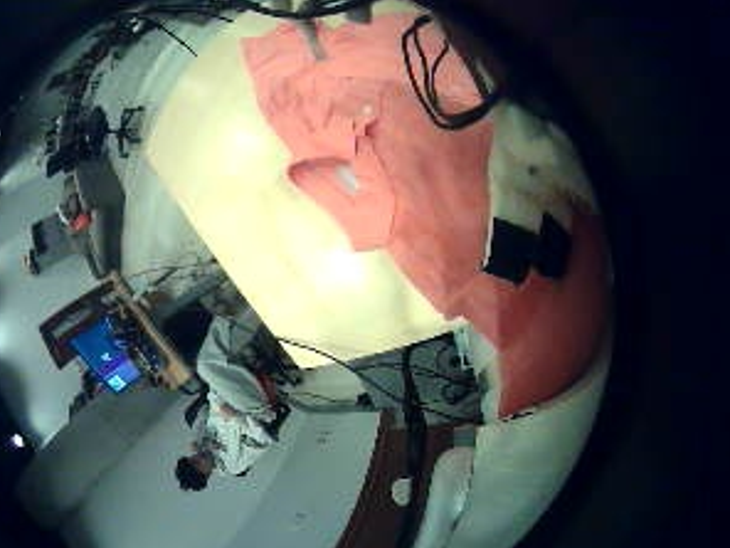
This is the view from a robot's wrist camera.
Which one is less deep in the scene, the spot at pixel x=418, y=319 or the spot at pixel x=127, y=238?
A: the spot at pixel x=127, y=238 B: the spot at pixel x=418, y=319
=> B: the spot at pixel x=418, y=319
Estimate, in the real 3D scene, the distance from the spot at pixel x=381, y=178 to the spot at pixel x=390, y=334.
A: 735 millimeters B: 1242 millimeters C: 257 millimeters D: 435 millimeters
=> C: 257 millimeters
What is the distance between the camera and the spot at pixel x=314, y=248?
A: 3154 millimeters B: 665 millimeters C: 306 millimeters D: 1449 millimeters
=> C: 306 millimeters
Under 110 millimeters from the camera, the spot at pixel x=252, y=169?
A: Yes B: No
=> B: No
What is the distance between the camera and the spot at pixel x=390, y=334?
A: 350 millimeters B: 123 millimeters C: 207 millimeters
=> A: 350 millimeters
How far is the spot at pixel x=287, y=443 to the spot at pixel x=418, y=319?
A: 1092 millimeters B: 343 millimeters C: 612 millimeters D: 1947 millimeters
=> D: 1947 millimeters
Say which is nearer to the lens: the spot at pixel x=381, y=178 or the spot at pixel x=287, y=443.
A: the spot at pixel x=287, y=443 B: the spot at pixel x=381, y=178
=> B: the spot at pixel x=381, y=178
